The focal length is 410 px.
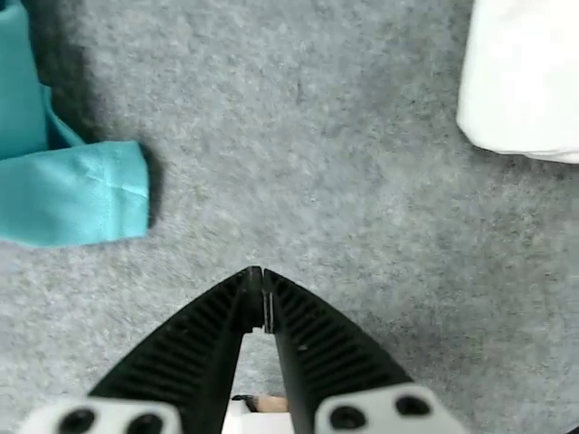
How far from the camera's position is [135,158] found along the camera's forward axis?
17.8cm

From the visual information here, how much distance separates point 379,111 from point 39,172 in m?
0.144

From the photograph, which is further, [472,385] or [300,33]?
[472,385]

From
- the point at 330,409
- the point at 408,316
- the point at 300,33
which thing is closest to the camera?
the point at 330,409

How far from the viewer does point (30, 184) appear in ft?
0.539

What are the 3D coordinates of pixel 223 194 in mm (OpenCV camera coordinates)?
(-26, -8, 196)

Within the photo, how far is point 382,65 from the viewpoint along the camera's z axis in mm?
176

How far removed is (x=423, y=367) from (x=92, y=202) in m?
0.193

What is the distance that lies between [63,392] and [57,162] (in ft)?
0.484

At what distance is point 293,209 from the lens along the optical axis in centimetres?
19.9

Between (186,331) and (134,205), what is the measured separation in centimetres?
10.2

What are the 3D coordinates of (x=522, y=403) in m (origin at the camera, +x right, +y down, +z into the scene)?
(0.143, 0.112, 0.241)

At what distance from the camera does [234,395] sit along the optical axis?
23.7 cm

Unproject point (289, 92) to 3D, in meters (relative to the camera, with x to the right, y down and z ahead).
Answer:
(0.005, -0.052, 0.180)

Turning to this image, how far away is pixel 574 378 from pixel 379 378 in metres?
0.222

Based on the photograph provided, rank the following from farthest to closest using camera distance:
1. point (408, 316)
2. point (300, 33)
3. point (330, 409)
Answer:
point (408, 316) → point (300, 33) → point (330, 409)

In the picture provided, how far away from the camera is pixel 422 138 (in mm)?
188

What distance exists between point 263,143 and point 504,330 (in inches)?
6.47

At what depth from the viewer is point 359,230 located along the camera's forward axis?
203mm

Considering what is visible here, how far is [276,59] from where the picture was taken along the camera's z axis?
0.175 m

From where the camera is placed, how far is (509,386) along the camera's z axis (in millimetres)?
237

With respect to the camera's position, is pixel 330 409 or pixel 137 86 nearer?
pixel 330 409
